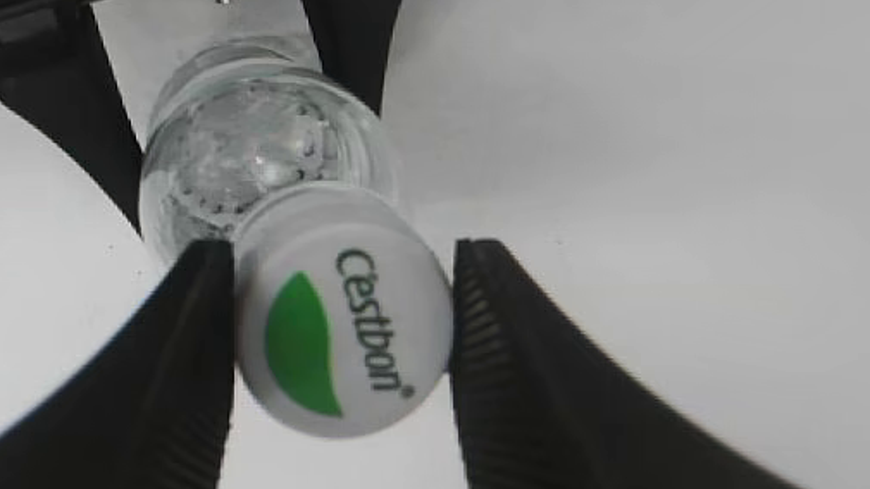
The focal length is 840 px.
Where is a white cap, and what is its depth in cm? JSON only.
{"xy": [345, 315], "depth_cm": 11.0}
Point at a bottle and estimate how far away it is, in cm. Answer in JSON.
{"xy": [269, 160], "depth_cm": 16.7}
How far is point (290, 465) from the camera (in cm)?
31.5
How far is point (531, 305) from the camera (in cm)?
9.7
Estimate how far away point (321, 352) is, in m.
0.110
